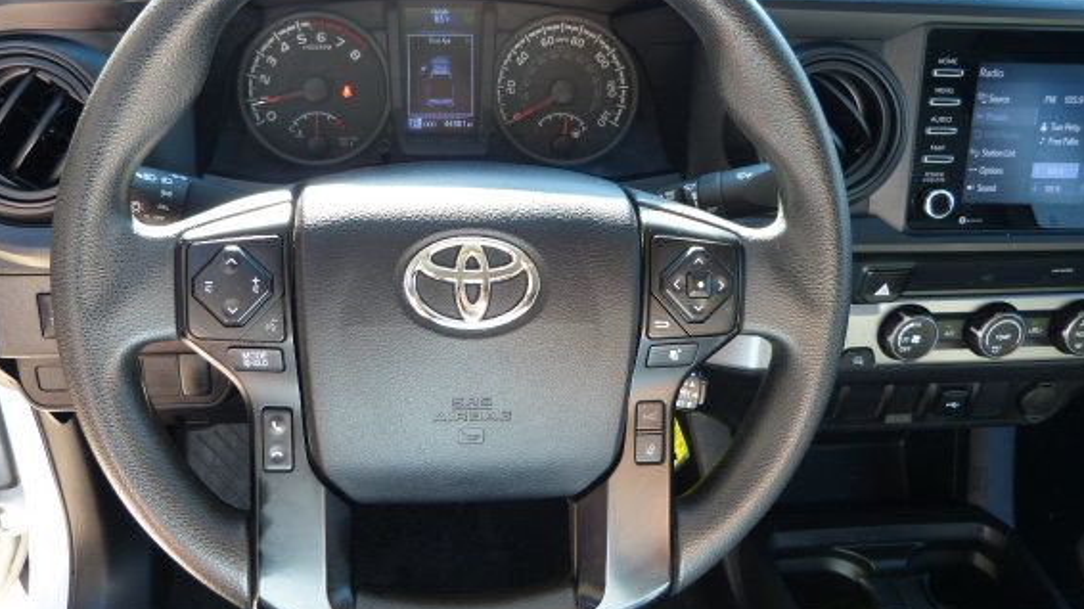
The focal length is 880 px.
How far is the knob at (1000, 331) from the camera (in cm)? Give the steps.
Edges: (967, 331), (1026, 331)
True size ~ 3.8 cm
Size in pixels = 1026 - 967 = 59 px
Distance from the camera = focal length * true size / size in pixels = 880 * 3.8 / 59 = 56.7 cm
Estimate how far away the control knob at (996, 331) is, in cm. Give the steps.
Edges: (965, 332), (1026, 332)
True size ~ 3.9 cm
Size in pixels = 1026 - 965 = 61 px
Distance from the camera = focal length * true size / size in pixels = 880 * 3.9 / 61 = 56.3 cm
